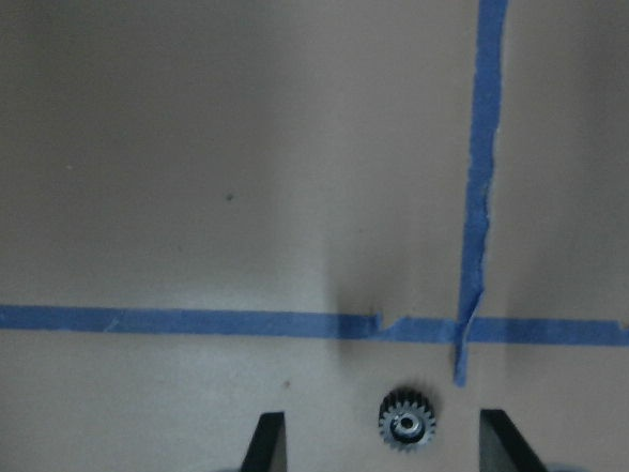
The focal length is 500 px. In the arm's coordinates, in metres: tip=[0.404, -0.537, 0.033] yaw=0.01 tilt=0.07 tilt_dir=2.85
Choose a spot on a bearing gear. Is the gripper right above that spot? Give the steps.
Bearing gear: pixel (408, 414)
Going straight down, the gripper lands at: (380, 394)
Offset right in the picture ≈ 0.010 m
Offset up in the picture ≈ -0.005 m
Picture right, in the arm's axes = (cos(yaw), sin(yaw)) = (cos(0.01), sin(0.01)) = (1.000, 0.010)
Picture up, in the arm's axes = (-sin(yaw), cos(yaw)) = (-0.010, 1.000)
Move = offset right * picture right + offset up * picture up = 0.010 * (1.000, 0.010) + (-0.005) * (-0.010, 1.000) = (0.010, -0.005) m
Target = tip + move = (0.404, -0.537) + (0.010, -0.005) = (0.414, -0.542) m
Length of the move = sqrt(0.010^2 + (-0.005)^2) = 0.011 m
Lined up (within 0.02 m)? 0.011 < 0.02, so yes
